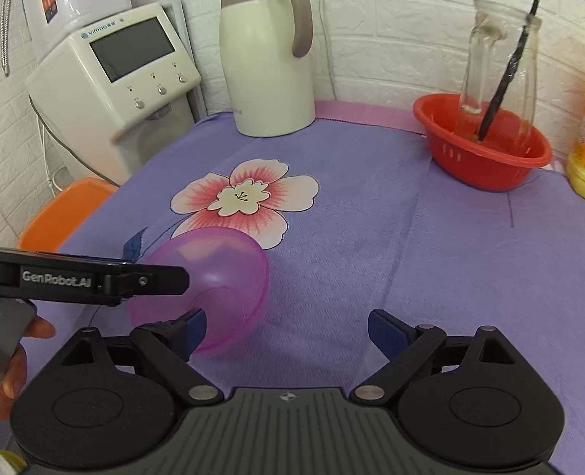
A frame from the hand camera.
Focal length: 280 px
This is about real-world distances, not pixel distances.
The segment joining pixel <267, 31> and pixel <419, 71> has a length of 234 millimeters.
Pixel <167, 123> lies at roughly 536 millimeters from the camera.
Comparing pixel <481, 245> and pixel <419, 71>, the more distant object is pixel <419, 71>.
Relative to pixel <170, 439>, pixel <375, 27> is further back by 292 millimeters.
The distance from the camera to pixel <267, 31> is 295 millimeters.
